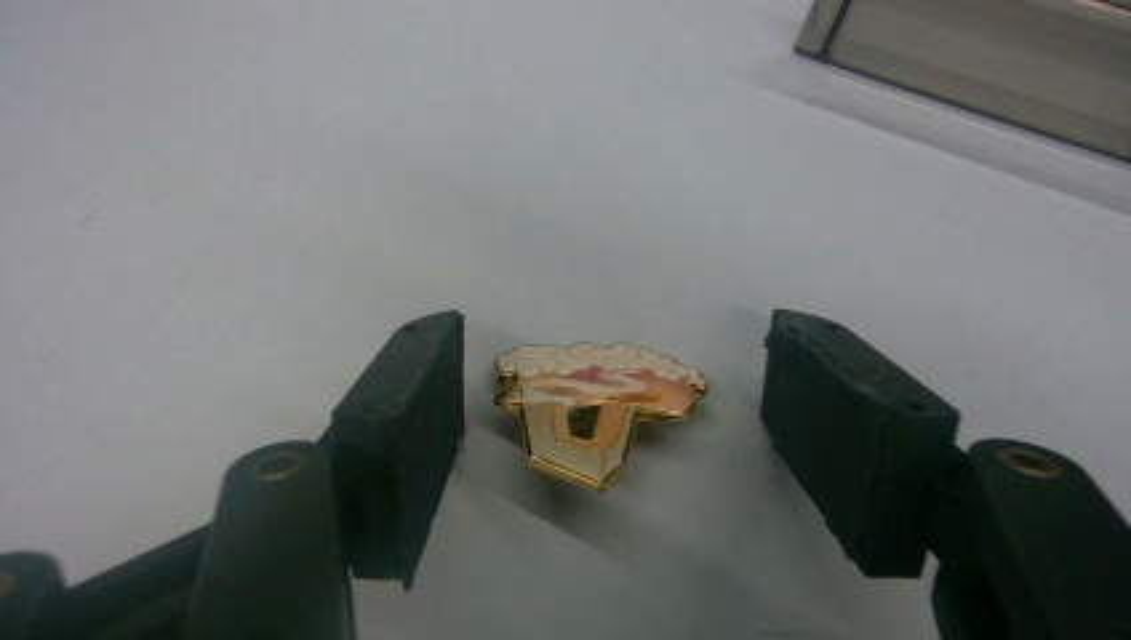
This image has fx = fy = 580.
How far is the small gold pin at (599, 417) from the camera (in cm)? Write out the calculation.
Actual size ≈ 2.8 cm
Edge pixels: (521, 417), (686, 417)
Size in the image = 686 - 521 = 165 px
Distance = focal length * actual size / size in the image = 580 * 2.8 / 165 = 9.8 cm
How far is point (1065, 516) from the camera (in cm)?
5.5
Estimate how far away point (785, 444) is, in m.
0.090
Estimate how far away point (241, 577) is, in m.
0.048
